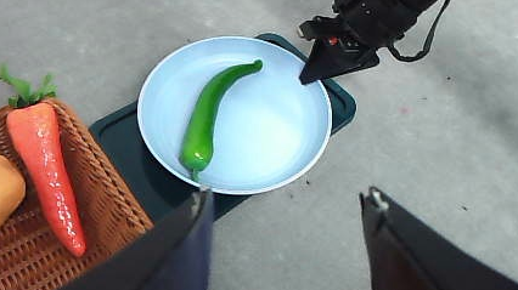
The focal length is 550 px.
If someone looked at this image through the back of the sheet, on which side of the long glossy green pepper near 196,155 would they see the carrot near 33,128, left or right? Right
To shift a zoomed-in viewing window from the long glossy green pepper near 196,155 over to the carrot near 33,128, would the window move left or right? Left
